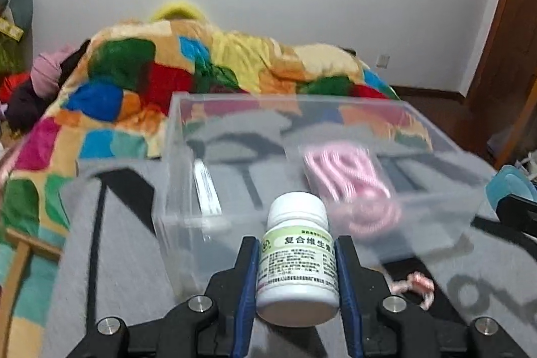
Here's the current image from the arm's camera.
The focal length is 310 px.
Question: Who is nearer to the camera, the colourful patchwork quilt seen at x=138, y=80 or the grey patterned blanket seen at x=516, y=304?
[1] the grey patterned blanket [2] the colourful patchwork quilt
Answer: 1

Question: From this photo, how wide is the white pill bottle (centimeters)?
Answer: 2.6 centimeters.

